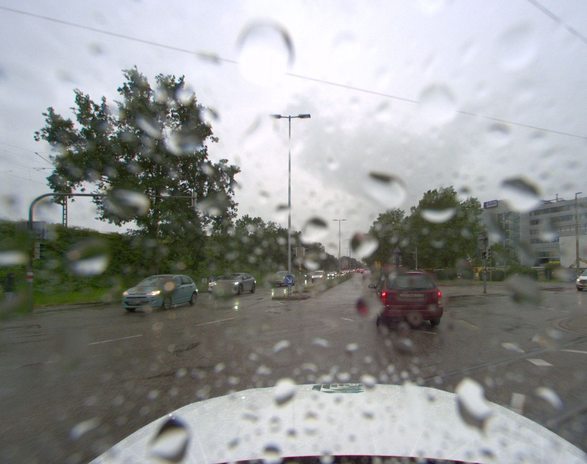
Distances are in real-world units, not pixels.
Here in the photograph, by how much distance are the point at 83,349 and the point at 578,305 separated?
52.3 feet

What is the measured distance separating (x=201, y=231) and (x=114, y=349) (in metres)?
24.9

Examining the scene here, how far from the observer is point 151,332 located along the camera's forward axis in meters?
8.17

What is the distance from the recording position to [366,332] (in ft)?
23.0

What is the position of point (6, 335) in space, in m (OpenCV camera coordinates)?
(-7.24, 2.67, 8.83)

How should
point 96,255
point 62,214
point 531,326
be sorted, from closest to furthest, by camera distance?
point 531,326 < point 96,255 < point 62,214

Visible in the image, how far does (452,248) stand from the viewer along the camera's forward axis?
4961 cm

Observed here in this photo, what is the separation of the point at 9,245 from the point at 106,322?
23.9 meters

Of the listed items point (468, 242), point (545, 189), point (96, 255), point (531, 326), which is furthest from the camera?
point (468, 242)

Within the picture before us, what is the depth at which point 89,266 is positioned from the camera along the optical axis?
103 feet

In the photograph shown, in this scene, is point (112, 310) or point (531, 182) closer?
point (531, 182)

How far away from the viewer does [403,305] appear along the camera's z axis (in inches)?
272

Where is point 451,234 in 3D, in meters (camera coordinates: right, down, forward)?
(30.41, 0.40, 56.57)

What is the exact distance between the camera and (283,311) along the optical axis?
17.4 meters

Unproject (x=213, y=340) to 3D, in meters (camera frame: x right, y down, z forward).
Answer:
(-1.66, 2.31, 6.76)

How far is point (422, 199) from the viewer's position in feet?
188

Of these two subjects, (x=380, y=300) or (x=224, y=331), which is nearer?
(x=380, y=300)

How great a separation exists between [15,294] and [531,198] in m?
22.0

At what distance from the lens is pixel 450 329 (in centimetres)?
656

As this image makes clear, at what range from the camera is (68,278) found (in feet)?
79.9

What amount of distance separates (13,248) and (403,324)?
3155 centimetres

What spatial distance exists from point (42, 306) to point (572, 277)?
45.7 m

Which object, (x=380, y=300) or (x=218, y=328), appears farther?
(x=218, y=328)
